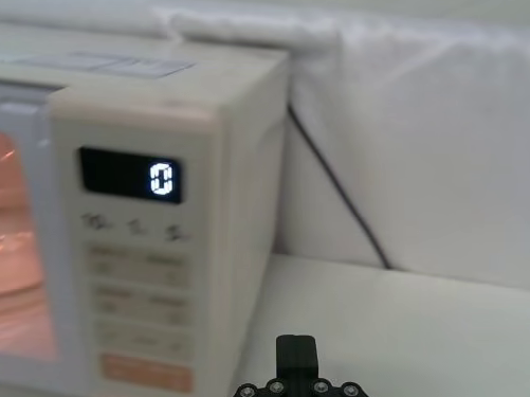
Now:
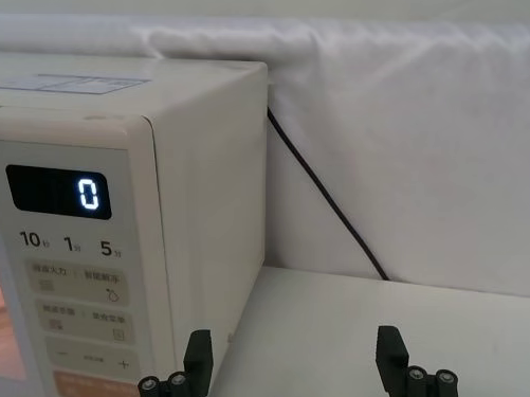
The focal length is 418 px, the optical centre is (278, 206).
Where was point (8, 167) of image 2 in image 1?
[82, 149]
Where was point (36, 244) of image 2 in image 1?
[99, 226]
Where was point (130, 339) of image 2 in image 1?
[187, 323]
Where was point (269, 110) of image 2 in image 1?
[288, 98]
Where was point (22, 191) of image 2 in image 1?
[93, 173]
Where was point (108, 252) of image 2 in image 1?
[175, 236]
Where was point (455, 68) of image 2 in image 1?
[471, 68]
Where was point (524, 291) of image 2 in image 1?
[517, 283]
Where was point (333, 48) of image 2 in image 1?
[357, 42]
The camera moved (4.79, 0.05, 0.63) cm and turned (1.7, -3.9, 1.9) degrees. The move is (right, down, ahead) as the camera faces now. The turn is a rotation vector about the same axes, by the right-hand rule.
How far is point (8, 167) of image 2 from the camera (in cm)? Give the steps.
Match in image 1: (82, 149)
Lens distortion: small
Without the rotation = (82, 149) rotated by (-1.7, 3.9, -1.9) degrees = (115, 169)
Shift in x = 115 - 8 = 107 px
Pixels from centre = 115 - 278 = -163 px
Depth = (focal length · move right - pixels from centre · move ahead) / shift = (418 · 4.79 - (-163) · 0.63) / 107 = (2002.22 - (-102.69)) / 107 = 2104.91 / 107 = 19.7 cm
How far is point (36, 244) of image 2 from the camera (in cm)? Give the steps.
Match in image 1: (99, 226)
Lens distortion: small
Without the rotation = (99, 226) rotated by (-1.7, 3.9, -1.9) degrees = (132, 243)
Shift in x = 132 - 36 = 96 px
Pixels from centre = 132 - 278 = -146 px
Depth = (focal length · move right - pixels from centre · move ahead) / shift = (418 · 4.79 - (-146) · 0.63) / 96 = (2002.22 - (-91.98)) / 96 = 2094.2 / 96 = 21.8 cm
